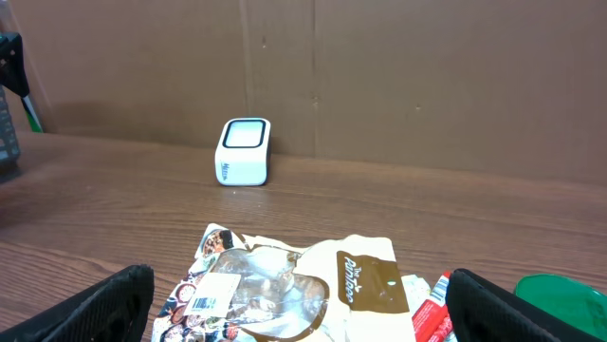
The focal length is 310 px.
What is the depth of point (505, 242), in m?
0.392
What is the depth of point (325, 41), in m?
0.557
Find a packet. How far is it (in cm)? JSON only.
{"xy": [264, 290], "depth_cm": 29.3}
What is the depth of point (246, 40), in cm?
60.0
